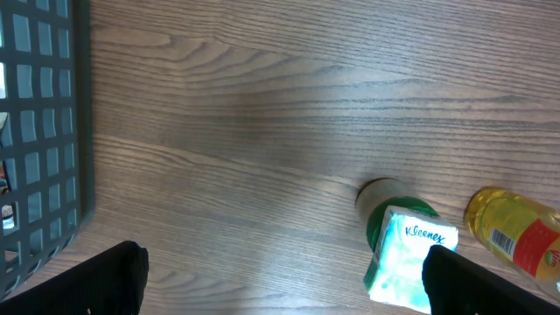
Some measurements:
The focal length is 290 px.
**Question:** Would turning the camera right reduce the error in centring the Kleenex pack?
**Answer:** Yes.

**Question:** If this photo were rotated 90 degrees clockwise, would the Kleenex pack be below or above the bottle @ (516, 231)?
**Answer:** Above.

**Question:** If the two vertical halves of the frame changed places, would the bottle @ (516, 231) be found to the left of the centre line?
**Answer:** Yes.

